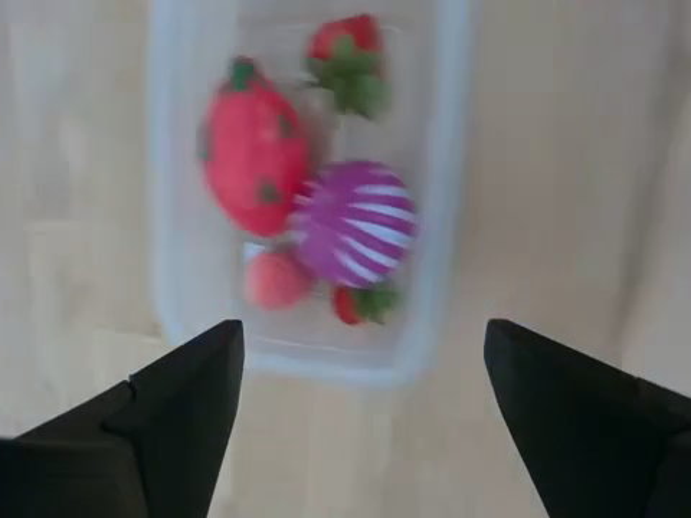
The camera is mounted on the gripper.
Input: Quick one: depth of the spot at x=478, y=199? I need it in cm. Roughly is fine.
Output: 22
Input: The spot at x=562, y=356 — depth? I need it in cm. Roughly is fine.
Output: 9
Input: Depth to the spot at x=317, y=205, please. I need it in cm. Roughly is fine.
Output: 19
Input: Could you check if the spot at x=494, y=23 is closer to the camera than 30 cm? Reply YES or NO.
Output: YES
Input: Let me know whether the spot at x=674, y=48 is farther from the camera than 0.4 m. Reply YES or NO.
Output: NO
